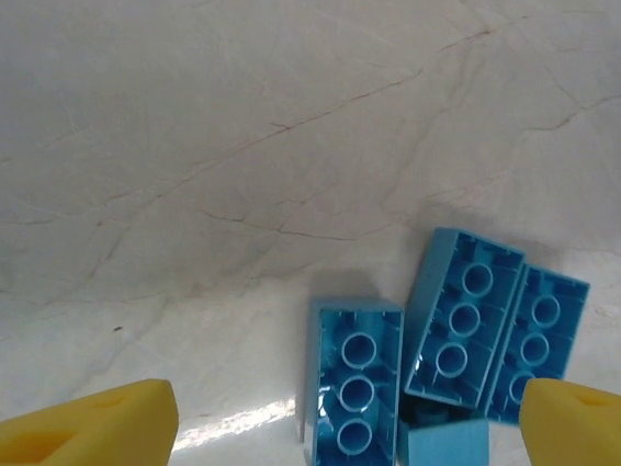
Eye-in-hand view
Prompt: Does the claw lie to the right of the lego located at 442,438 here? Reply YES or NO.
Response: NO

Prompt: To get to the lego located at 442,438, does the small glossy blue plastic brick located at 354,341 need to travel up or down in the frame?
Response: down

